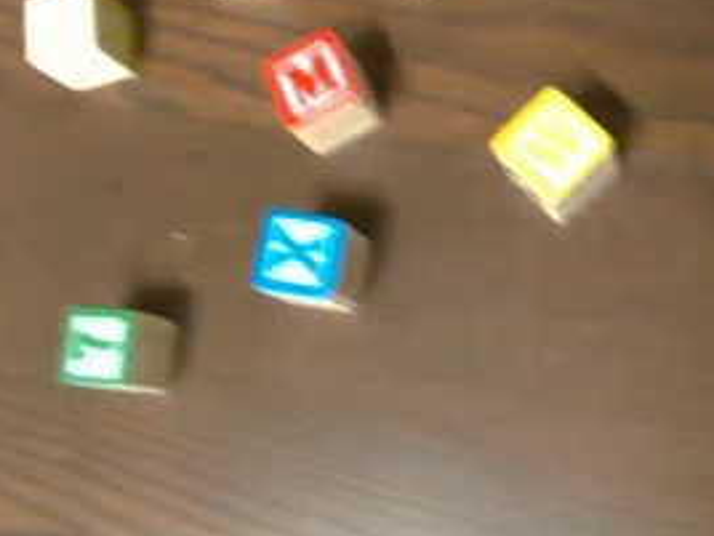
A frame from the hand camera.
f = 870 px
Along whichever side is longest, how long is the green-faced block at (118,340)? -> about 42 mm
Can you estimate how wide the yellow-orange block at (552,148) actually is? -> about 39 mm
how far is it the yellow-orange block at (552,148) to the green-faced block at (118,340) -> about 174 mm
